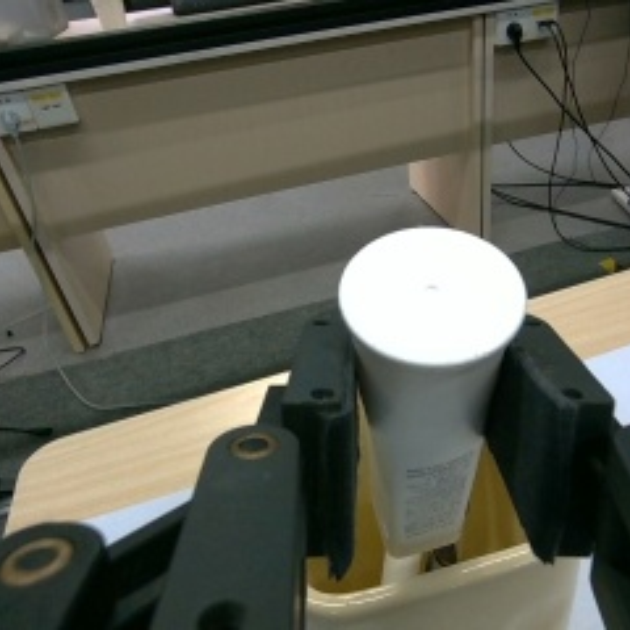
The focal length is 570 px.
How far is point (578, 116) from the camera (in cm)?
163.7
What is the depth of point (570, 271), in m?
1.658
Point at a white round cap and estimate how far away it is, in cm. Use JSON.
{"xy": [431, 282], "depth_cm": 9.1}
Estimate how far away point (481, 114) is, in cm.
157.1
